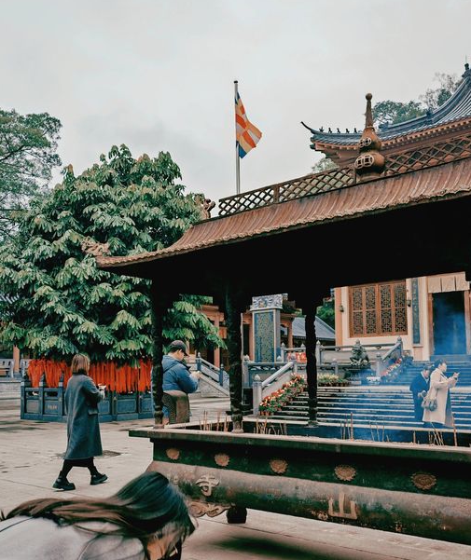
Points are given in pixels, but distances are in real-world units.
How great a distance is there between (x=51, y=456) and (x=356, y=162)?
25.5 ft

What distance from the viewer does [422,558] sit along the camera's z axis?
502cm

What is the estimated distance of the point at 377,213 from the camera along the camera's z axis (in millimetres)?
4597

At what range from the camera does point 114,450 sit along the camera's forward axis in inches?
438

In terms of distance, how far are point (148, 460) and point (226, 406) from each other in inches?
477

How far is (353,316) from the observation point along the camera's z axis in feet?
80.5

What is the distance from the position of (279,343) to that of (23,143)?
23804 mm

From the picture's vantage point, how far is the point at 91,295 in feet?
50.9

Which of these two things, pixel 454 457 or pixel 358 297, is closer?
pixel 454 457

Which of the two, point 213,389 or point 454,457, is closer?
point 454,457

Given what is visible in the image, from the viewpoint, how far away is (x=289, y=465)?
16.1 feet

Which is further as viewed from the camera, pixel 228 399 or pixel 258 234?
pixel 228 399

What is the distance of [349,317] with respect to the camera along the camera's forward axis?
24.6 metres

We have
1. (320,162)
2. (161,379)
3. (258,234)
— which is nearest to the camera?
(258,234)

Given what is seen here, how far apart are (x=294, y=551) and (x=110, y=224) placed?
40.2 feet

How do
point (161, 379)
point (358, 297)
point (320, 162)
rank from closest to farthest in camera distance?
1. point (161, 379)
2. point (358, 297)
3. point (320, 162)

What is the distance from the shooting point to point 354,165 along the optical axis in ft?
19.6

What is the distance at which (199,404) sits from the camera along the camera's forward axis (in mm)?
22668

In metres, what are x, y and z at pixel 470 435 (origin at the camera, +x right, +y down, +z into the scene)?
(2.20, 1.46, 5.62)

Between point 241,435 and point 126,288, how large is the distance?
1117 cm

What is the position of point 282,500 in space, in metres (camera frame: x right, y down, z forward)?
(0.38, 1.80, 4.85)

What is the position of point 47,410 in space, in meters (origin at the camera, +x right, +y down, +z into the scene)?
(-5.50, 3.81, 17.24)

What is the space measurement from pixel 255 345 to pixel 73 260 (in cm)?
814
